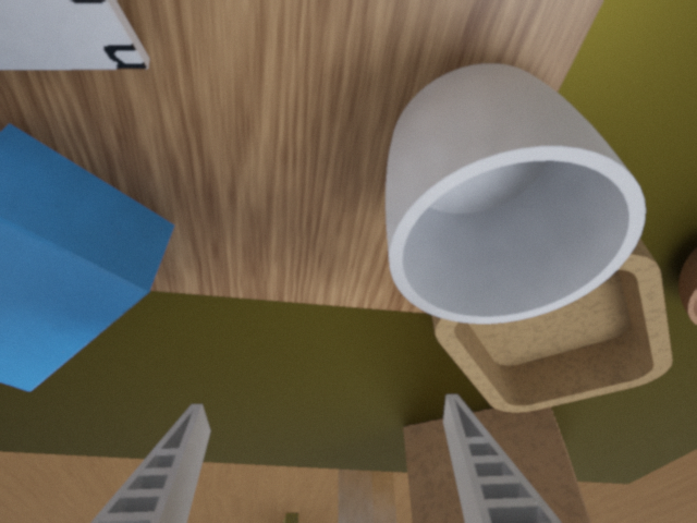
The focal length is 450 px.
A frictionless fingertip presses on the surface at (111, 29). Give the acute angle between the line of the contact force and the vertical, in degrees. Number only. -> 26
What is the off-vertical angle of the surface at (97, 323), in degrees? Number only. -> 89
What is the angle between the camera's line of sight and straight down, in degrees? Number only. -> 47
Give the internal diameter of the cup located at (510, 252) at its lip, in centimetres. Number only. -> 5
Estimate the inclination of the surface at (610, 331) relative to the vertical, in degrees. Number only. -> 90
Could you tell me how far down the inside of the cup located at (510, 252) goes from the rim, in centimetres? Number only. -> 4
